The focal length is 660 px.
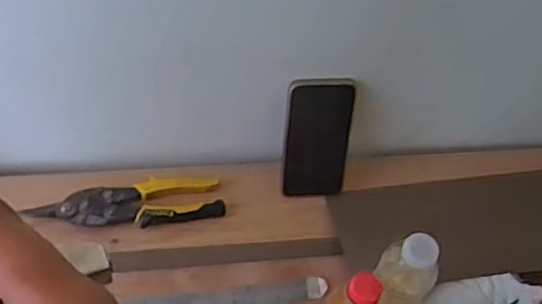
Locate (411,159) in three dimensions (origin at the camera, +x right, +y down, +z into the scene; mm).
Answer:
(187, 9, 885)

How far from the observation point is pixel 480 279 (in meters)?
0.77

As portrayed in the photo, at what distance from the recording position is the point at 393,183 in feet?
2.76

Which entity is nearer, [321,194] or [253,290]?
[253,290]

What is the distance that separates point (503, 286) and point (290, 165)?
0.28 metres

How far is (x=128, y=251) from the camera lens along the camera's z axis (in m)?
0.78

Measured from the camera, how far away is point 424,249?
24.15 inches

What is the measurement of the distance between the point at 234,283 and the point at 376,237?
0.596 ft

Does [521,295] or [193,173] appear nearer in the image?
[521,295]

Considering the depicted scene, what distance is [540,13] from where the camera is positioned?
1.56 m

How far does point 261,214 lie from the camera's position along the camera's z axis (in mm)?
825

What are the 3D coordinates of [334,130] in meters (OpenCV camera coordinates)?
(0.077, -0.026, 0.800)

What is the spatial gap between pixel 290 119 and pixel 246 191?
0.12 metres

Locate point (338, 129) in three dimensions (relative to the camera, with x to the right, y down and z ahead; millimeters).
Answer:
(81, -28, 799)

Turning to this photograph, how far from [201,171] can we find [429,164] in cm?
29.8

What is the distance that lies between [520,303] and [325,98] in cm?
31.8

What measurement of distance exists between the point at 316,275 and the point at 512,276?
0.22 m

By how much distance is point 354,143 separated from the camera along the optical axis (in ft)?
2.95

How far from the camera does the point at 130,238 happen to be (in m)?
0.79

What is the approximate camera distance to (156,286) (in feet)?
2.48
